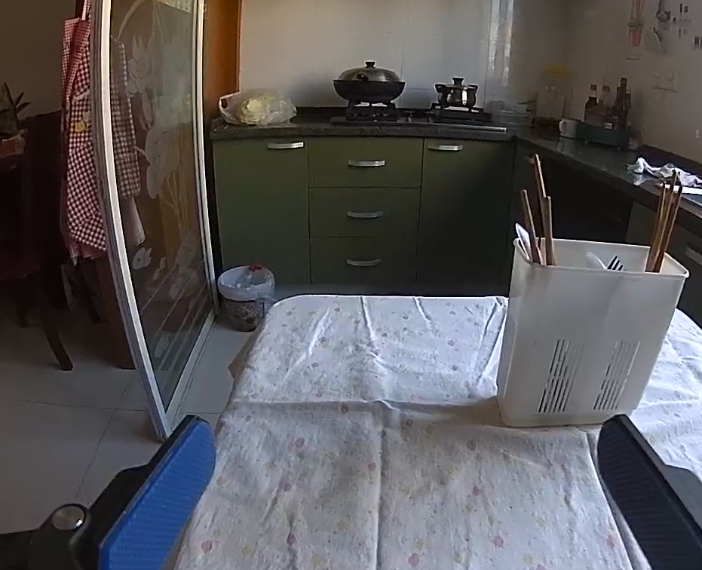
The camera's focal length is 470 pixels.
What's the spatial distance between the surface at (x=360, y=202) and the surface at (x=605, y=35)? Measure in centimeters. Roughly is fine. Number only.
150
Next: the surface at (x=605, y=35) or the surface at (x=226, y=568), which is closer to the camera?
surface at (x=226, y=568)
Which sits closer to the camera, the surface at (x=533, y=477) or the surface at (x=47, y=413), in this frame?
surface at (x=533, y=477)
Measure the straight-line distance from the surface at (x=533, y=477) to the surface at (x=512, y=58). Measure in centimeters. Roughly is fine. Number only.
246
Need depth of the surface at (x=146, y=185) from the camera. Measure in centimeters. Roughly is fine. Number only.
126
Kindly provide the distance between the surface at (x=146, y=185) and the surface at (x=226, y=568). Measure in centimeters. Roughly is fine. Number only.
123
